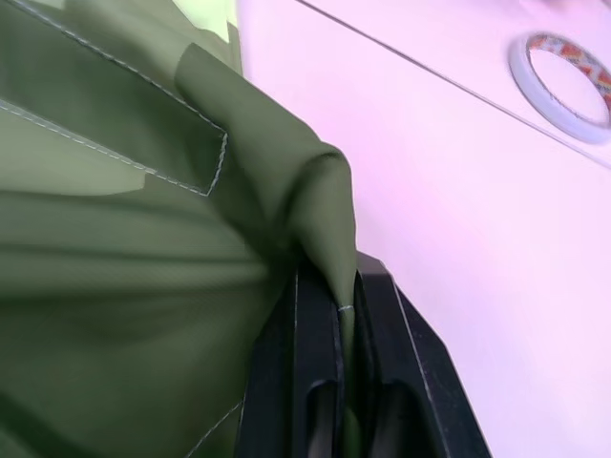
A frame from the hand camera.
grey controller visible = no
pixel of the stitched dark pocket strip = (125,125)
